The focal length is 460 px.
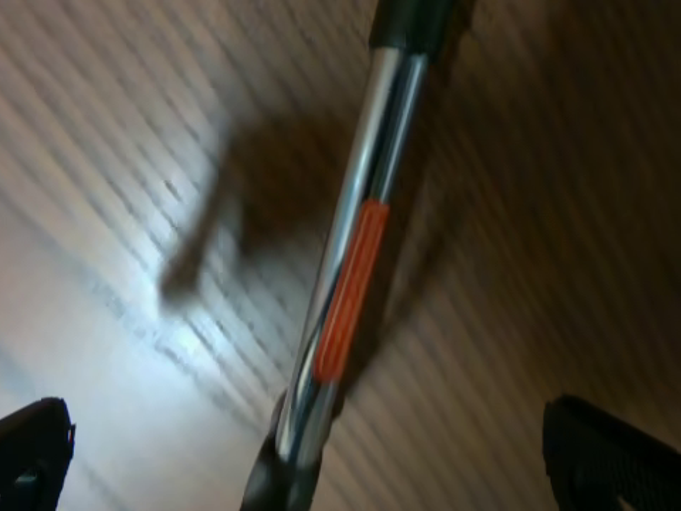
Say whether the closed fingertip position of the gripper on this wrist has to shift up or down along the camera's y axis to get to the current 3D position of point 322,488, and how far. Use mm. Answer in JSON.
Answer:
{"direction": "down", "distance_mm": 38}

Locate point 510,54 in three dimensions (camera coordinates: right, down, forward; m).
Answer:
(0.034, -0.040, 0.093)

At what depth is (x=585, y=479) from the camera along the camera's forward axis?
86 millimetres

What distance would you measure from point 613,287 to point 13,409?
0.570ft

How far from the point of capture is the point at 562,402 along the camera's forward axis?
0.094m

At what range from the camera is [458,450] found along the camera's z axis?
13.2 centimetres

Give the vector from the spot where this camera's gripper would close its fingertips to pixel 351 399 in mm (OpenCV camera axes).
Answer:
(9, 6, 33)

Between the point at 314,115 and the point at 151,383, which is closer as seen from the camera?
the point at 314,115

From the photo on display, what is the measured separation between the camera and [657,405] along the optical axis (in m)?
0.122

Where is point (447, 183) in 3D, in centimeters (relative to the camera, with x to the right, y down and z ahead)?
(2.4, -1.6, 10.4)

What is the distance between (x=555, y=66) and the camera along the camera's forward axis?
93mm

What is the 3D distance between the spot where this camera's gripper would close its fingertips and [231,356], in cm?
3.8

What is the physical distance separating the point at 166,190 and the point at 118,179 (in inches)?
0.48

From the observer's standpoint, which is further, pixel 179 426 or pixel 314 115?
pixel 179 426

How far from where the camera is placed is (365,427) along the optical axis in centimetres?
13.1

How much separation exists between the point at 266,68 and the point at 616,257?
0.089 m

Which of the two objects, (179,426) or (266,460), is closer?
(266,460)

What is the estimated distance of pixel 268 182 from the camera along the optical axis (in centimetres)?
10.5

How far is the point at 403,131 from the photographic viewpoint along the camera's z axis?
0.080 metres

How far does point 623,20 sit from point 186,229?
0.333 feet

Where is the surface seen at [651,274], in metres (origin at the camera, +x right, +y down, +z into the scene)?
(0.071, 0.004, 0.109)

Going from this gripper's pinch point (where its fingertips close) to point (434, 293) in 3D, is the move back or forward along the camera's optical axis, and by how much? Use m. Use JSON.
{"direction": "forward", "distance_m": 0.019}

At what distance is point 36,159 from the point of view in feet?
0.352

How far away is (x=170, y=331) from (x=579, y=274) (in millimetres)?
104

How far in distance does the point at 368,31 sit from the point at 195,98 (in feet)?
0.130
